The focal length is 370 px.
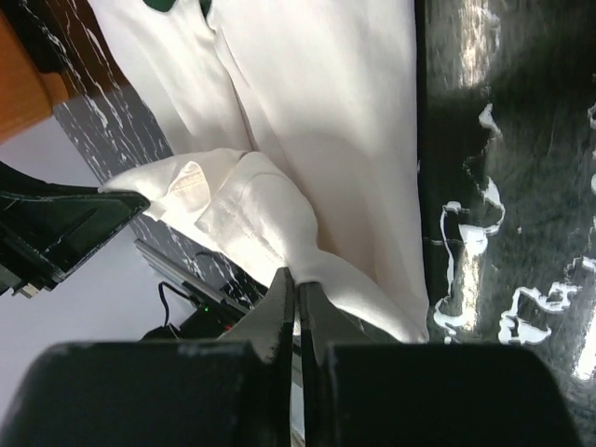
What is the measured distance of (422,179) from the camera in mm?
175

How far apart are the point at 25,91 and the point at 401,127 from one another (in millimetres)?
466

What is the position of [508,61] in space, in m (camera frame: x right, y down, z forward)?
(0.070, -0.056, 0.121)

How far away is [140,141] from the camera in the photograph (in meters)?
0.401

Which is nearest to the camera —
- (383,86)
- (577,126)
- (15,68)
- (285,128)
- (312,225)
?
(577,126)

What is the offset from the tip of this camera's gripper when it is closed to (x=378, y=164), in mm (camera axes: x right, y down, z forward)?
(37, -49, 20)

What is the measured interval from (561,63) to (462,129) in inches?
1.55

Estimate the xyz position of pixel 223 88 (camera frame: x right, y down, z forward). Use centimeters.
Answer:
(-4.7, -8.4, 21.9)

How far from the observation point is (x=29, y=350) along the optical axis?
2.354 ft

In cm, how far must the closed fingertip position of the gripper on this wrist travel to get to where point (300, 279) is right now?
2.1

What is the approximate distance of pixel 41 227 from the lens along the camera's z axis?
0.873 ft

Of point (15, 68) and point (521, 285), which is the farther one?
point (15, 68)

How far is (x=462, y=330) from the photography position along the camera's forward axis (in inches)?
8.88

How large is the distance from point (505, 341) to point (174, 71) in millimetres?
260

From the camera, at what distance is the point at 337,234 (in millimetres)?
217

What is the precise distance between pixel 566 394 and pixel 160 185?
0.270 meters

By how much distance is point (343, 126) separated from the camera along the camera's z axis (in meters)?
0.172

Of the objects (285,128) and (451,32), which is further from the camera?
(285,128)

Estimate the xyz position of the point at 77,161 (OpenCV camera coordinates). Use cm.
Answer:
(-41.9, -12.3, 67.5)

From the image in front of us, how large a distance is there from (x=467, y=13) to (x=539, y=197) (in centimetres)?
7.4

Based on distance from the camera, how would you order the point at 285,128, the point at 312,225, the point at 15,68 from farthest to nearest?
the point at 15,68
the point at 285,128
the point at 312,225

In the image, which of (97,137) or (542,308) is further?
(97,137)

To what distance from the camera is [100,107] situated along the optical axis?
419mm

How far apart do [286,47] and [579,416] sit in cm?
25.3

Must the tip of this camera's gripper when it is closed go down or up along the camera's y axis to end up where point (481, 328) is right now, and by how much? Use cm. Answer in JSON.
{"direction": "down", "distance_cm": 4.0}

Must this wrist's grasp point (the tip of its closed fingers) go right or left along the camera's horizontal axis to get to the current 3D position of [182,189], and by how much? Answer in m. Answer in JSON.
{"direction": "left", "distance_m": 0.072}

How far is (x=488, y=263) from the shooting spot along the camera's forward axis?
7.05 inches
